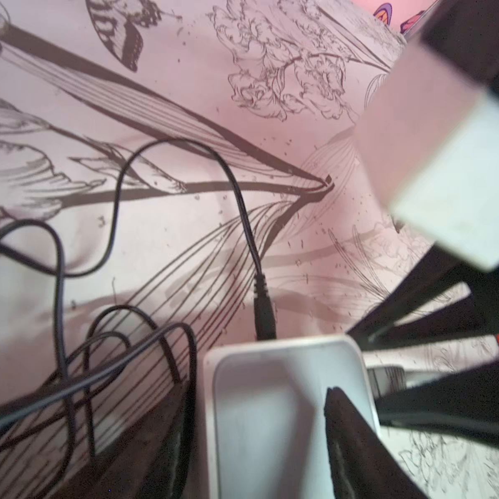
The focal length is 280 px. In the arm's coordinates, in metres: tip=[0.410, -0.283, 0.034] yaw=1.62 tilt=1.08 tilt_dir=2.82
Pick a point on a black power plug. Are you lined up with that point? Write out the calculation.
Black power plug: pixel (264, 315)
Where the gripper would land if lowered vertically: (255, 405)
Gap right in the image ~ 0.015 m
Gap up in the image ~ 0.034 m
Image right, in the arm's axes = (cos(yaw), sin(yaw)) = (cos(1.62), sin(1.62)) = (-0.049, 0.999)
Image up, in the arm's axes = (-sin(yaw), cos(yaw)) = (-0.999, -0.049)
Move = gap right * image right + gap up * image up = 0.015 * (-0.049, 0.999) + 0.034 * (-0.999, -0.049) = (-0.035, 0.013) m
New position = tip + move = (0.410, -0.283) + (-0.035, 0.013) = (0.375, -0.270) m
Length of the move = sqrt((-0.035)**2 + 0.013**2) = 0.037 m
Lined up (within 0.02 m)? 0.037 >= 0.02, so no
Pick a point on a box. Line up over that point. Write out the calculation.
Box: pixel (254, 375)
Where the gripper would land if lowered vertically: (255, 405)
Gap right in the image ~ -0.003 m
Gap up in the image ~ 0.009 m
Image right, in the arm's axes = (cos(yaw), sin(yaw)) = (cos(1.62), sin(1.62)) = (-0.049, 0.999)
Image up, in the arm's axes = (-sin(yaw), cos(yaw)) = (-0.999, -0.049)
Move = gap right * image right + gap up * image up = -0.003 * (-0.049, 0.999) + 0.009 * (-0.999, -0.049) = (-0.009, -0.003) m
New position = tip + move = (0.410, -0.283) + (-0.009, -0.003) = (0.401, -0.286) m
Length of the move = sqrt((-0.009)**2 + (-0.003)**2) = 0.009 m
Already lined up (within 0.02 m)? 0.009 < 0.02, so yes
